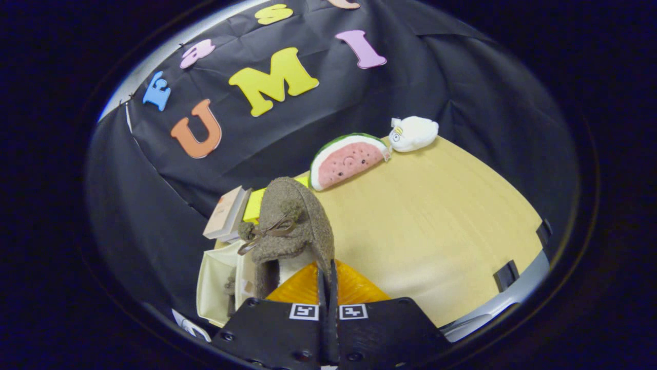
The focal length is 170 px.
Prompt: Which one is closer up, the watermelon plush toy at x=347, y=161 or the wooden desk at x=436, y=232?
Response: wooden desk

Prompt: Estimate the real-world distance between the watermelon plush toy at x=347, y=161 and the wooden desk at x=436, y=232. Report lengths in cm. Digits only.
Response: 36.4

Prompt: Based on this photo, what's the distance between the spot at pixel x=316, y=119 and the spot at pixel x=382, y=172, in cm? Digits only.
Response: 42.8

